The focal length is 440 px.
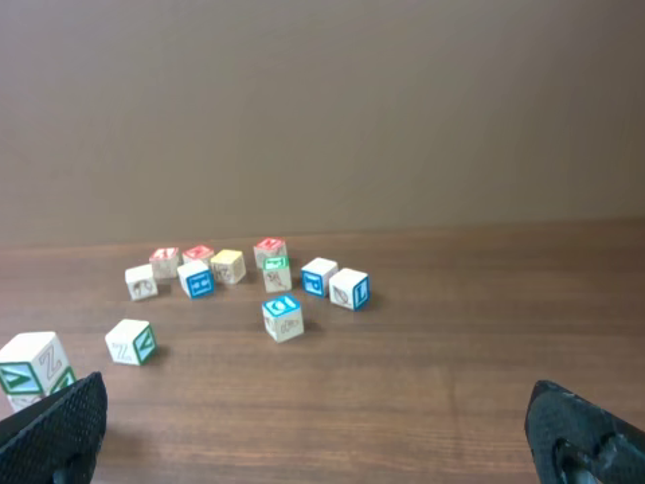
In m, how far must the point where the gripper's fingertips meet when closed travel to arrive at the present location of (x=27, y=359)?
0.28

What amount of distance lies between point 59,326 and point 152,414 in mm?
209

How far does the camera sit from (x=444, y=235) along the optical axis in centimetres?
60.3

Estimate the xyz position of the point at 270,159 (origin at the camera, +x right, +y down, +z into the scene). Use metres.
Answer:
(-0.072, -0.115, 0.608)

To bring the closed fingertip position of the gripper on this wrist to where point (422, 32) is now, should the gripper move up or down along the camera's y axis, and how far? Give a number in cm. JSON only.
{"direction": "up", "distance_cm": 28.7}

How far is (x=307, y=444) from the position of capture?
1.028ft

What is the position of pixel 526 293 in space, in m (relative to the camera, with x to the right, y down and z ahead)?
(0.213, 0.054, 0.457)

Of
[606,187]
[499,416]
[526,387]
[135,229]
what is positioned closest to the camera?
[499,416]

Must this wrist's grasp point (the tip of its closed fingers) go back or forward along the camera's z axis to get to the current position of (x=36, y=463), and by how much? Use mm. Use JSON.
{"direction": "back", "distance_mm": 23}

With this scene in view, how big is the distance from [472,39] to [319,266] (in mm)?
330

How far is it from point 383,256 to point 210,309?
22.6cm

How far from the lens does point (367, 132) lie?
1.905 feet

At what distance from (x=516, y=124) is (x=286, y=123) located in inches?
11.76

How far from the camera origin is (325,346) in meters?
0.41

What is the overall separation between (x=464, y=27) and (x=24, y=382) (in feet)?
1.84

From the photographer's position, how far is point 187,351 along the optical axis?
1.377ft

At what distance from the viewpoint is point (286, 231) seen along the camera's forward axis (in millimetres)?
654

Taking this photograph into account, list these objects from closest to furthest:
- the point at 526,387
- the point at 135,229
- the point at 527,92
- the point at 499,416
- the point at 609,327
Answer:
the point at 499,416
the point at 526,387
the point at 609,327
the point at 527,92
the point at 135,229

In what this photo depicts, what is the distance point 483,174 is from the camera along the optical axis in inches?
23.31

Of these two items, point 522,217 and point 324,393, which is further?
point 522,217

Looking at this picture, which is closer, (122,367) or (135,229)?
(122,367)

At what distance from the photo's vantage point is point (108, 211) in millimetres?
666

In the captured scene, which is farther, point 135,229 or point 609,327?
point 135,229

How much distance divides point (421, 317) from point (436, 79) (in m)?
0.30

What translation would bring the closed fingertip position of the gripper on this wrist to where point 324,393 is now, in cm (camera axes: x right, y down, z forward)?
(0.3, 8.9, 26.2)

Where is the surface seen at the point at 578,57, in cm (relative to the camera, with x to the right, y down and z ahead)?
(30.7, -22.2, 52.2)

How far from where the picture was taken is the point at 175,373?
0.39 meters
